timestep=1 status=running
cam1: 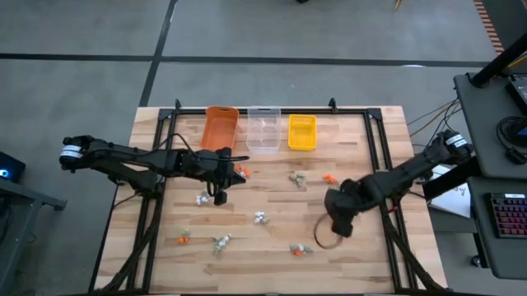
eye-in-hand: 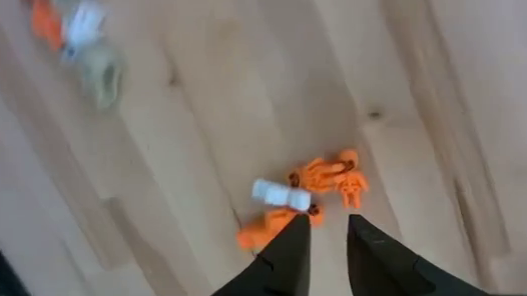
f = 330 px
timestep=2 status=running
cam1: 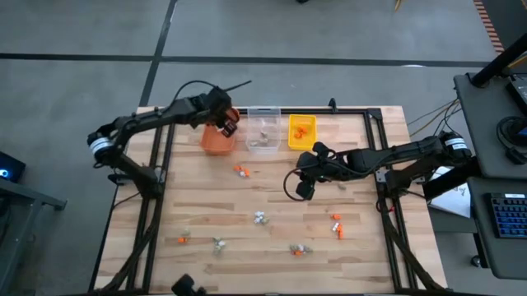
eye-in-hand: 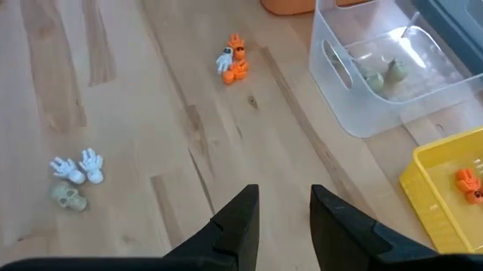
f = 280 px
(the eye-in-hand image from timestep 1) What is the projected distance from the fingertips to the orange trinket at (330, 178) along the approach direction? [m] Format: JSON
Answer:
{"result_m": 0.075}
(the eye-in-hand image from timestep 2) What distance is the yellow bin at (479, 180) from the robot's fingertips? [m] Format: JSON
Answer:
{"result_m": 0.277}
